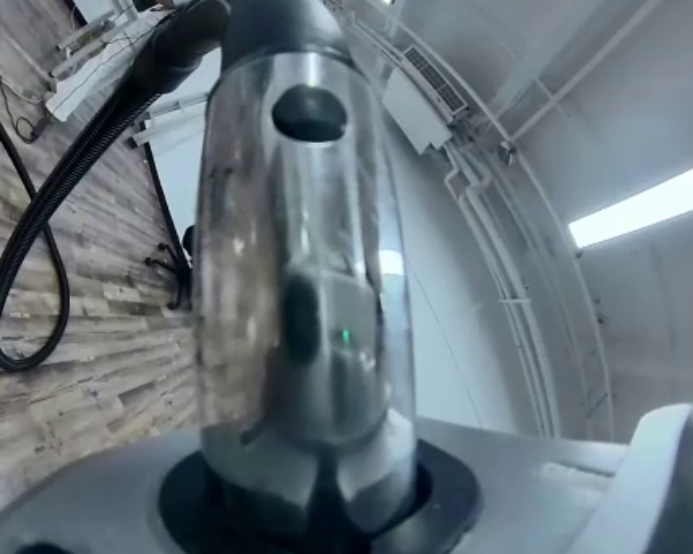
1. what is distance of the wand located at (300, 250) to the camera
0.061 m
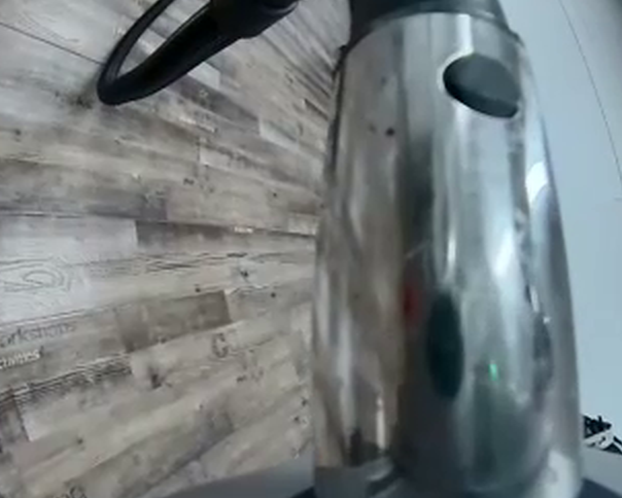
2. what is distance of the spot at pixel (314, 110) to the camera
1.839 m
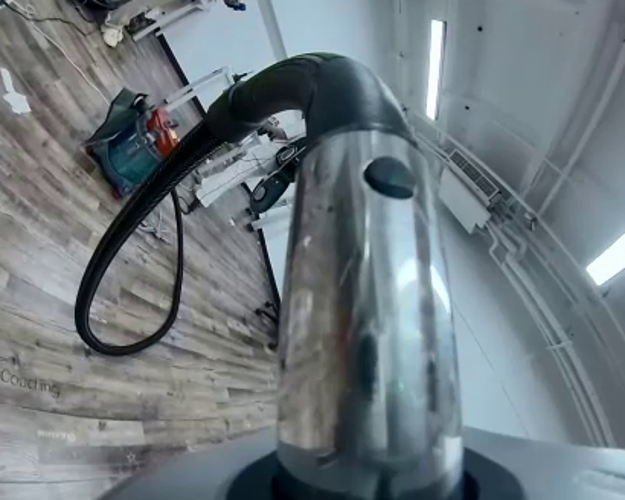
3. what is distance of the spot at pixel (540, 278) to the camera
1.870 m
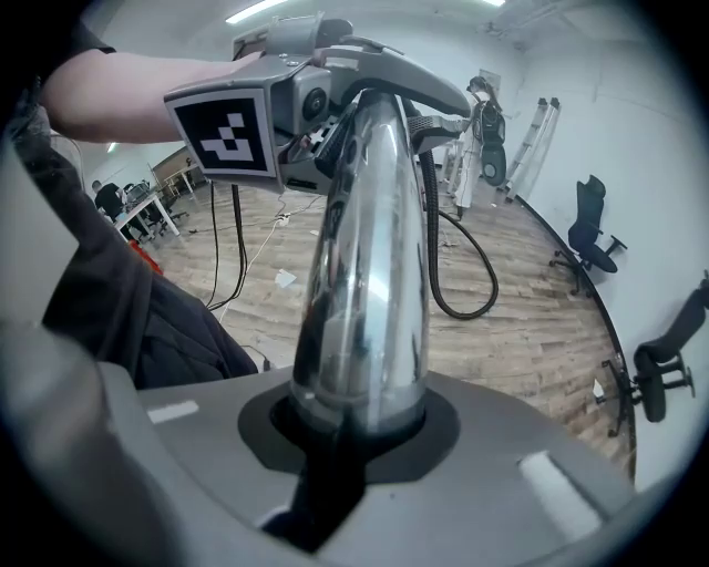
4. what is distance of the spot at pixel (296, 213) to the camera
1.810 m
